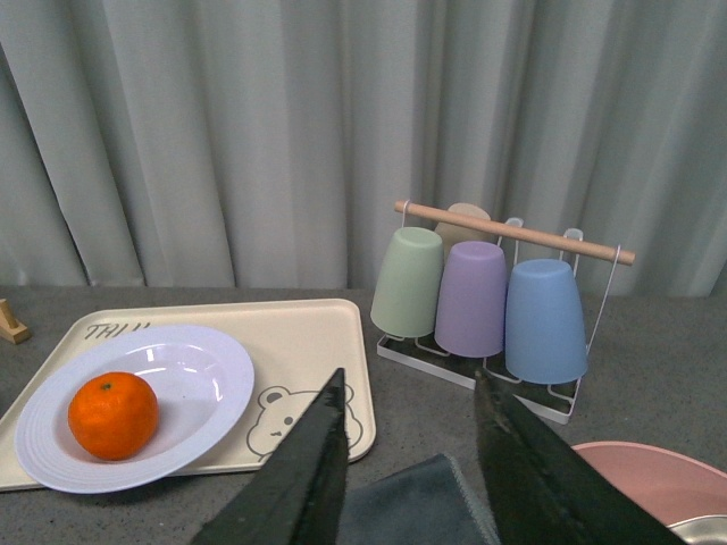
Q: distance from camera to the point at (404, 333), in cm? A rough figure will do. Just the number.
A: 50
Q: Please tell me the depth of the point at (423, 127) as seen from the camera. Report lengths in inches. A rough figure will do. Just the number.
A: 24
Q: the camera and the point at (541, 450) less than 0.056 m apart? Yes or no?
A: no
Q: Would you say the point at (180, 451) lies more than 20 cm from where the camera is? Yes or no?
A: yes
